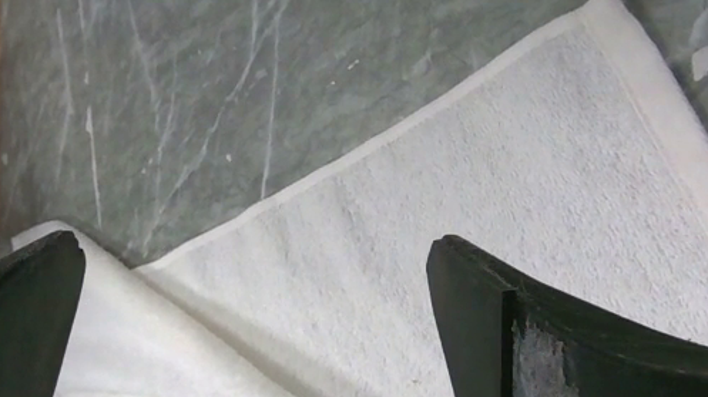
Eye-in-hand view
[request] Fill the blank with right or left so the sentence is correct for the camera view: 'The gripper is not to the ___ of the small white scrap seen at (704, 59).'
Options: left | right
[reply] right
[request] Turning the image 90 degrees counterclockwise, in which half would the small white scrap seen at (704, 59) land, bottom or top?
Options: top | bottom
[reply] top
